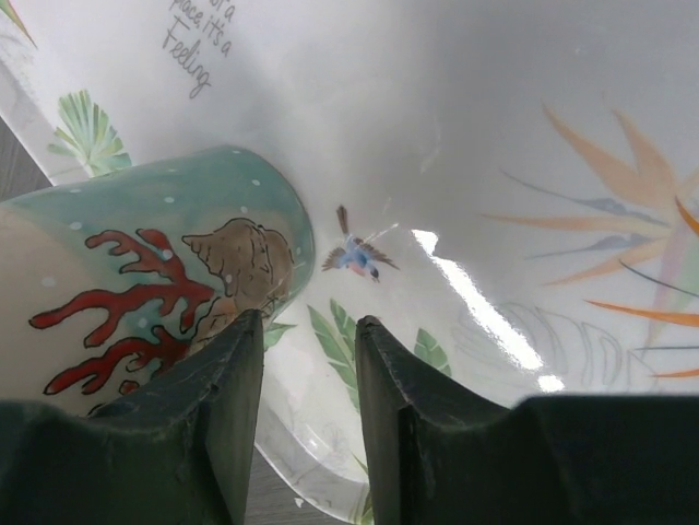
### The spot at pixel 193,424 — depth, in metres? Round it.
It's about 0.07 m away.

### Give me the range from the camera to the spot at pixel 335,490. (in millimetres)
The camera is 252 mm from the spot at pixel 335,490.

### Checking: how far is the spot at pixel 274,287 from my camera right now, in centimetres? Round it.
It's roughly 18 cm from the lens.

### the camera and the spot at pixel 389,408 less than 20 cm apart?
Yep

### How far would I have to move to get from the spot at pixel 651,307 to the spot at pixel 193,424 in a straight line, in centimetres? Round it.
Roughly 13 cm.

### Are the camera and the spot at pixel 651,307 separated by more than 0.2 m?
Nope

